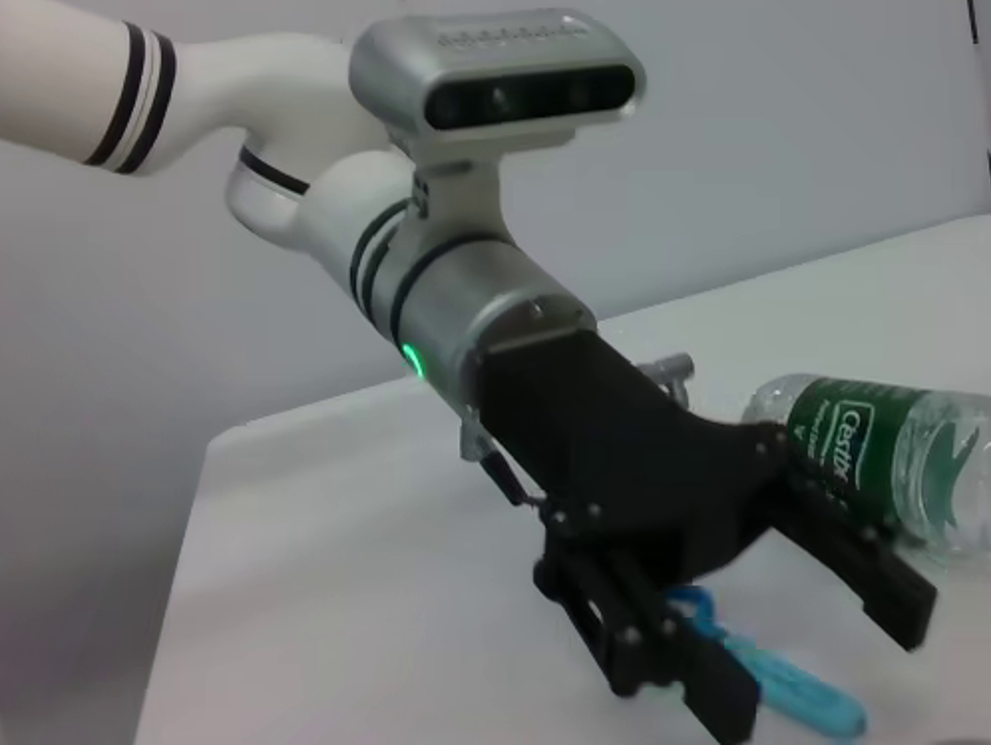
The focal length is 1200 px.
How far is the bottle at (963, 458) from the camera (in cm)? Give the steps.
True span ≈ 6.1 cm
Edge pixels: (953, 549), (971, 395)
Span in the image = √((971 - 953)² + (549 - 395)²) = 155 px
Depth = focal length · true span / span in the image = 1200 · 6.1 / 155 = 47.2 cm
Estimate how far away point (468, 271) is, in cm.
45.1
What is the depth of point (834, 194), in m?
0.928
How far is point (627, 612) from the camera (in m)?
0.324
